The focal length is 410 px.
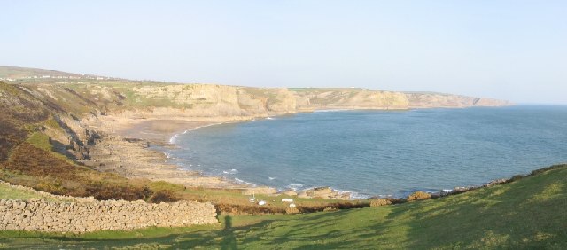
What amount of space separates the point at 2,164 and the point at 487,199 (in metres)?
44.6

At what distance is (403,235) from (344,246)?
129 inches

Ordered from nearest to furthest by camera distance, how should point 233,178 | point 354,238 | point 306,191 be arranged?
1. point 354,238
2. point 306,191
3. point 233,178

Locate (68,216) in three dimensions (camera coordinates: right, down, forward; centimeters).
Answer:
(-1394, 595, 2656)

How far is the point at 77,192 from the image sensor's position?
34188 millimetres

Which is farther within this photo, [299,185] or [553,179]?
[299,185]

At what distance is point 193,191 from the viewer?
144 feet

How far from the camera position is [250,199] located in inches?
1678

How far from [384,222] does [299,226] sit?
5846mm

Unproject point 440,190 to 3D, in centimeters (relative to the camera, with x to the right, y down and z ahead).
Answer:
(2423, 1003, 6306)

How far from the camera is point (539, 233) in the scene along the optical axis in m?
15.2

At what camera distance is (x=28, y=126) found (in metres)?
73.1

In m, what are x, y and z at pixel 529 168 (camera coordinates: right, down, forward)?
(46.88, 8.36, 78.06)

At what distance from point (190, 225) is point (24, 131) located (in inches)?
2078

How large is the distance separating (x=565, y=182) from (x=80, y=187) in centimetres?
3680

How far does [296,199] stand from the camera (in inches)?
1753

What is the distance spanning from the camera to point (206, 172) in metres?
75.7

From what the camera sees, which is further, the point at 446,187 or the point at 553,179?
the point at 446,187

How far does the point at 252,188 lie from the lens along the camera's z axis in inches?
2202

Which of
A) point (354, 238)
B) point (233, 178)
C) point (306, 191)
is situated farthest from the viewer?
point (233, 178)

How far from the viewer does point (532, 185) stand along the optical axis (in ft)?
81.6

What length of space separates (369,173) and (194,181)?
32355 millimetres

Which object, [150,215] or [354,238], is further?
[150,215]
